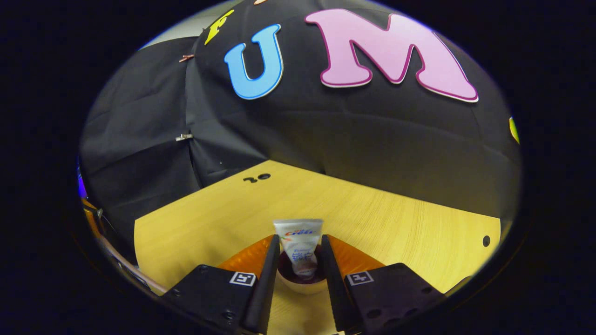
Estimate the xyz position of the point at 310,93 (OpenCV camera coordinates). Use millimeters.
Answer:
(35, -255, 373)

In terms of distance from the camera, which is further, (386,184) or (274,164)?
(274,164)

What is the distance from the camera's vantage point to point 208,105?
71.7cm

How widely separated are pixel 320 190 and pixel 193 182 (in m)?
0.904

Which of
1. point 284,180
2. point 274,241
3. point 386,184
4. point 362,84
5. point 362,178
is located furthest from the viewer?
point 284,180

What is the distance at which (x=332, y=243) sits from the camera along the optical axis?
0.123 metres

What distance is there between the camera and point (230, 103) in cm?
65.0

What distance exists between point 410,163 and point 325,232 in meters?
0.292

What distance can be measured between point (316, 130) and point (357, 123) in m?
0.139

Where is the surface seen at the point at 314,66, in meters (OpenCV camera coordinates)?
(0.044, -0.320, 0.304)

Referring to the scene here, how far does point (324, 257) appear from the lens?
10.1 centimetres

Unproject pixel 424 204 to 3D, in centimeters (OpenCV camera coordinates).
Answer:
(37.4, 10.8, 31.6)

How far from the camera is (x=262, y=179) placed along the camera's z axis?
57.7cm

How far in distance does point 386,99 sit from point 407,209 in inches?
12.87

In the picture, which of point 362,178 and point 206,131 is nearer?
point 362,178

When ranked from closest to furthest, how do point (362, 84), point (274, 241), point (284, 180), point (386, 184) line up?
1. point (274, 241)
2. point (362, 84)
3. point (386, 184)
4. point (284, 180)

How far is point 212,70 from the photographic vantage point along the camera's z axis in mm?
543

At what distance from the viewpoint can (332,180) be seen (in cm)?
53.0

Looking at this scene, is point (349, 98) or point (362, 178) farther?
point (362, 178)

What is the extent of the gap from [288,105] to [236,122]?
413 millimetres

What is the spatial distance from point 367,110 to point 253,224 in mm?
425

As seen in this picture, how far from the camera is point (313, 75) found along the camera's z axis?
0.328m

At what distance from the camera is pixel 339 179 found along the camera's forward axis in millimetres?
532
